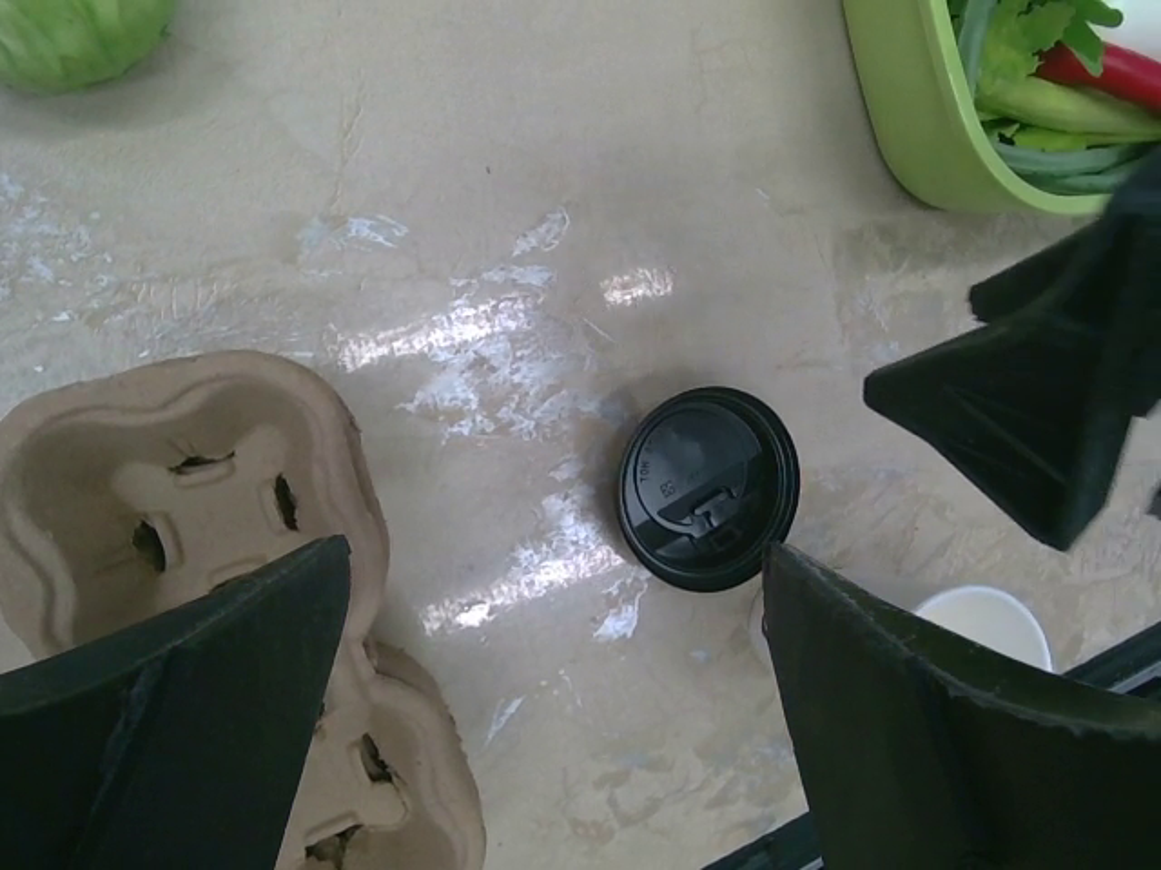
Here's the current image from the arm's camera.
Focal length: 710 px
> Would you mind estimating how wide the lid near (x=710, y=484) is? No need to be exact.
The lid near (x=710, y=484): about 0.09 m.
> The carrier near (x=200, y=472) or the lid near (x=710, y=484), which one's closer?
Pretty sure it's the carrier.
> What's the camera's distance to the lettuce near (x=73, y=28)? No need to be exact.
Estimated at 0.22 m.
